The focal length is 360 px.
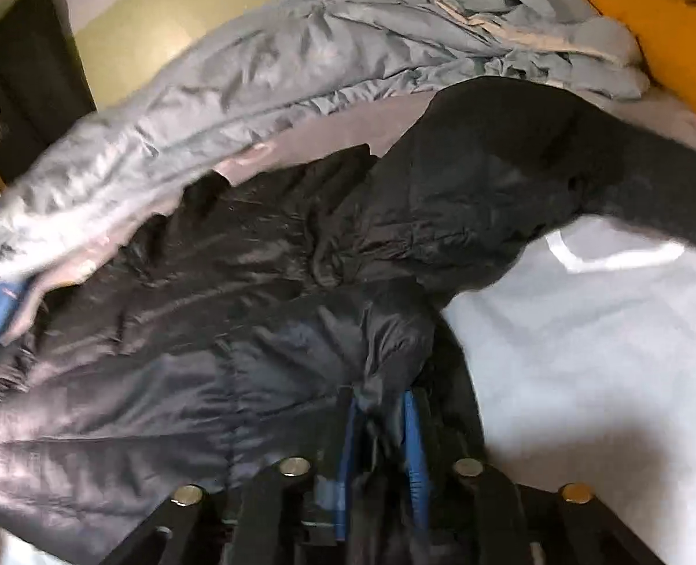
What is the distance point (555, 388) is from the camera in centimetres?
14.7

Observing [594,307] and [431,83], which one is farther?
[431,83]

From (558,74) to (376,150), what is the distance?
14.46 inches

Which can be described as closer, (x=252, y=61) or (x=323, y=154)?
(x=323, y=154)

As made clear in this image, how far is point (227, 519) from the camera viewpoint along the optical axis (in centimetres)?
6.6

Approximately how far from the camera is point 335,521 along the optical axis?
0.208 ft

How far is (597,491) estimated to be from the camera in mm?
104

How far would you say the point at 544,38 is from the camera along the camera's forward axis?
0.44 metres

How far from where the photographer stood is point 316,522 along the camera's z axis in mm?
64

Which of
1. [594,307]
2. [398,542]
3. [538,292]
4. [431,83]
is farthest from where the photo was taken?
[431,83]

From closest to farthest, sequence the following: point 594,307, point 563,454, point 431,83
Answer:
point 563,454 < point 594,307 < point 431,83

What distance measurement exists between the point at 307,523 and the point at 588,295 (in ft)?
0.63

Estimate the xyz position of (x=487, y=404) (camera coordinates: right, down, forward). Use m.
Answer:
(0.067, 0.059, 0.157)

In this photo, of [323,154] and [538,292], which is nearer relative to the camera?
[538,292]

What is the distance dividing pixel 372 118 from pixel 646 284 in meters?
0.45

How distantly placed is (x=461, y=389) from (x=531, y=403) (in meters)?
0.04

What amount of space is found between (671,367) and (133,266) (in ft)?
1.62

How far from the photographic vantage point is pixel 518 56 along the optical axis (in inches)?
19.63

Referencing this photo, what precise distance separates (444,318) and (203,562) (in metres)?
0.18

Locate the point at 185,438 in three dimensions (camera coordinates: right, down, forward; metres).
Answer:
(-0.095, 0.086, 0.174)

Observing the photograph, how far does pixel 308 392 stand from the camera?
17.1cm

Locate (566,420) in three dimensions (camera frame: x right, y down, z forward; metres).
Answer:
(0.100, 0.063, 0.133)

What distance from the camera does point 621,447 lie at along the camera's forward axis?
0.366ft
